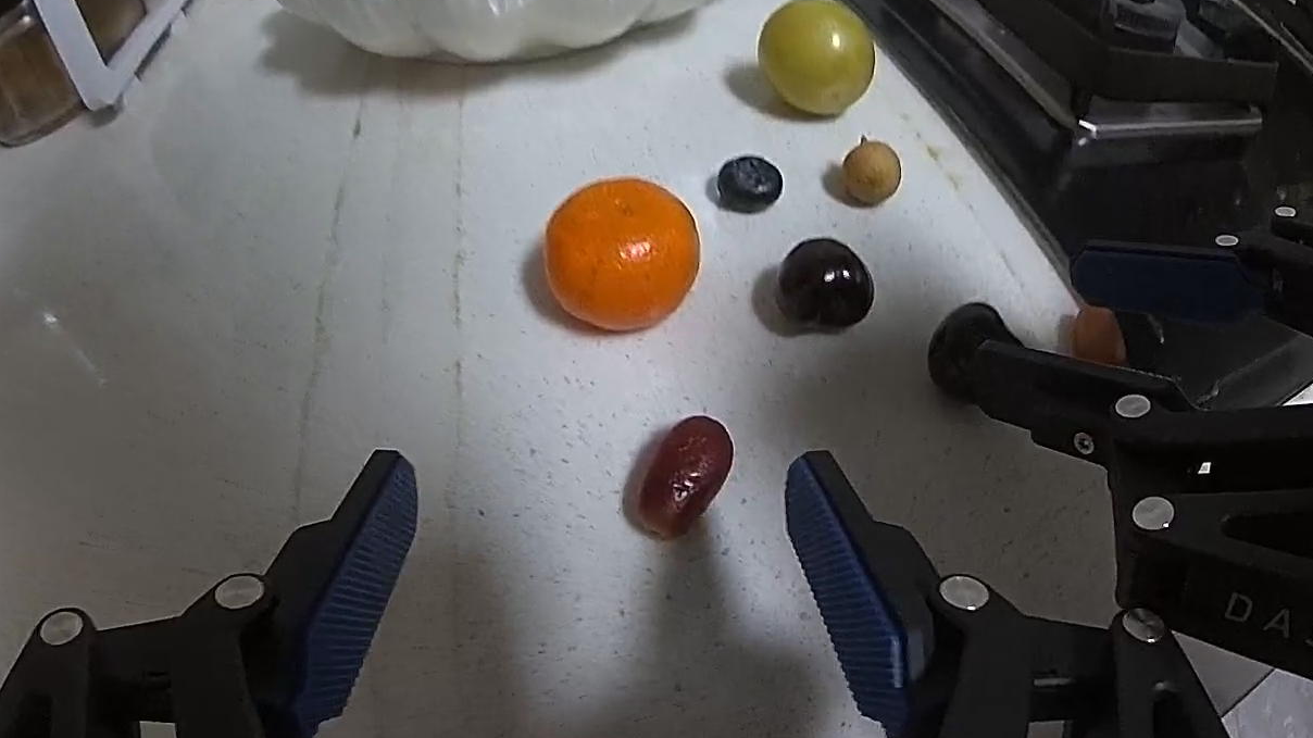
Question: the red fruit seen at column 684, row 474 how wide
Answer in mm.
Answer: roughly 19 millimeters

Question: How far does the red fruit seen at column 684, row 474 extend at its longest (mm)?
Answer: roughly 32 millimeters

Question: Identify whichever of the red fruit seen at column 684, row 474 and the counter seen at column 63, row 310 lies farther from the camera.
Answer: the counter

